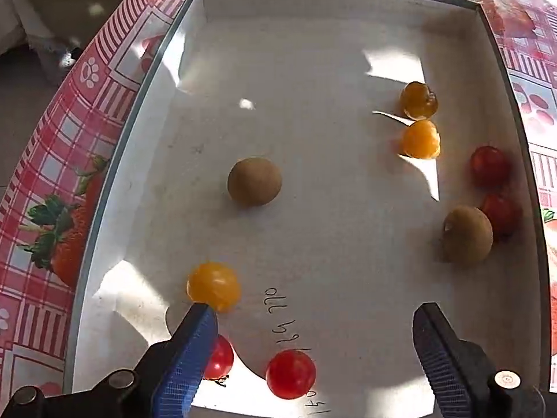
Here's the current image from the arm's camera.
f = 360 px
Kindly provide the distance between the small round red cherry tomato at (290, 372) and the matt olive-brown round fruit at (254, 182). Answer in millimeters. -> 86 mm
will need to grip the matt olive-brown round fruit at (254, 182), how wide is it
Answer in millimeters. -> 26 mm
The matt olive-brown round fruit at (254, 182) and the small round red cherry tomato at (290, 372): which of them is farther from the lens? -> The matt olive-brown round fruit
